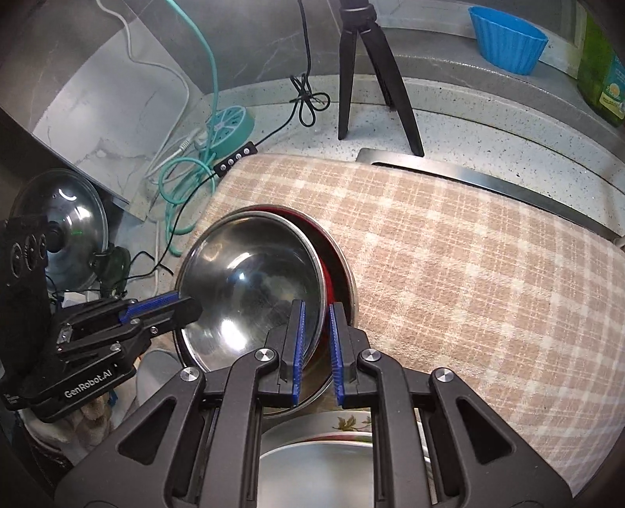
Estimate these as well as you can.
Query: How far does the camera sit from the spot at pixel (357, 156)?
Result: 27.9cm
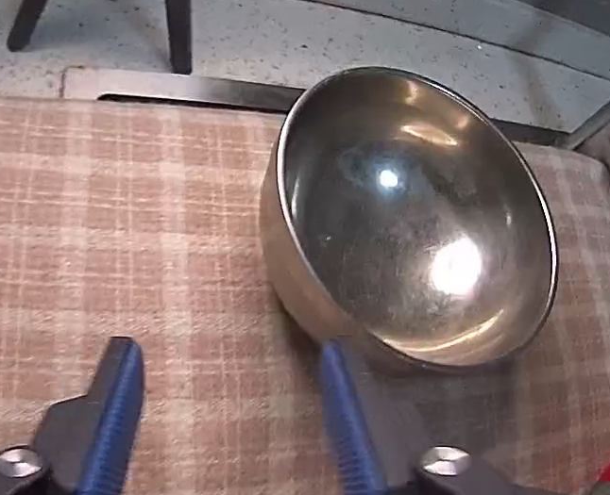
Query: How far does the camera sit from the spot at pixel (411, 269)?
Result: 28.0cm
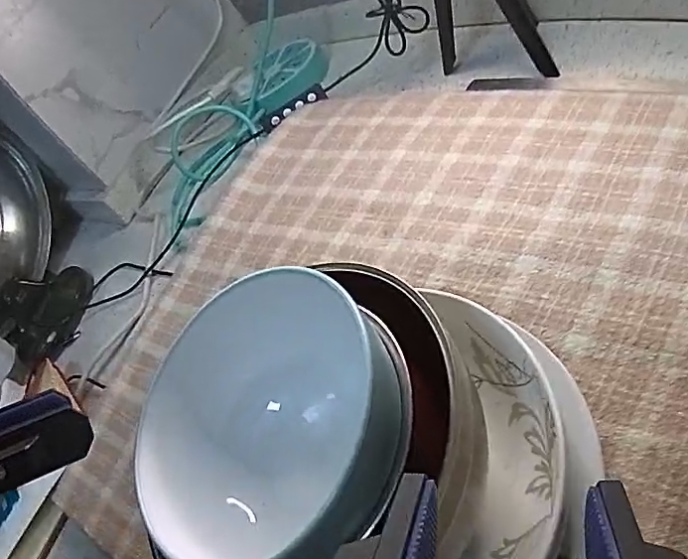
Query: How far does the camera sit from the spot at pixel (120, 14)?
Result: 65.7cm
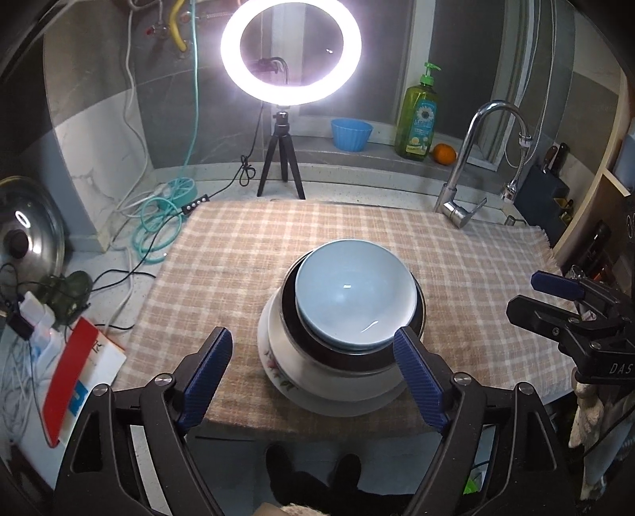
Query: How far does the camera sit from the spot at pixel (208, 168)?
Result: 59.5cm
